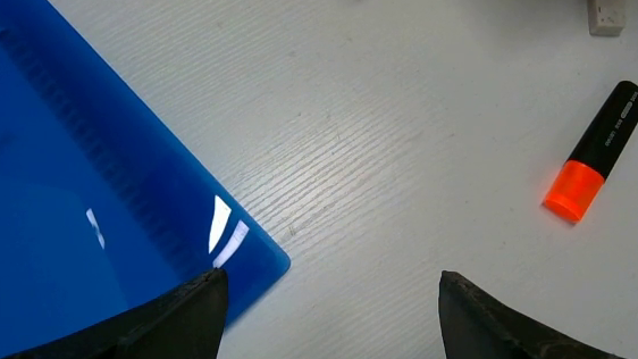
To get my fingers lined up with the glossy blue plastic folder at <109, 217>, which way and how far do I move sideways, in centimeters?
The left-right offset of the glossy blue plastic folder at <109, 217> with respect to the end effector is 13.7 cm to the left.
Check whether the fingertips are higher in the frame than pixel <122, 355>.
Yes.
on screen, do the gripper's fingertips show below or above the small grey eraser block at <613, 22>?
The gripper's fingertips appear below the small grey eraser block at <613, 22> in the shot.
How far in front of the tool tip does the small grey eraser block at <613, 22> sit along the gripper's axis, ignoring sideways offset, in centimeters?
The remaining forward travel before the fingers are even with the small grey eraser block at <613, 22> is 22.5 cm.
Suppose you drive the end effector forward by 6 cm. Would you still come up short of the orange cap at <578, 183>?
yes
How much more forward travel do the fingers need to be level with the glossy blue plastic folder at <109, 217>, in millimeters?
The forward offset of the glossy blue plastic folder at <109, 217> from the gripper's fingertips along the gripper's axis is 91 mm.
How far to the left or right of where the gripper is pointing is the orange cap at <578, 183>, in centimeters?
The side offset from the fingertips to the orange cap at <578, 183> works out to 15.2 cm to the right.
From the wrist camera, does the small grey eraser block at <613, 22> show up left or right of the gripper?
With the gripper as reference, the small grey eraser block at <613, 22> sits to the right.
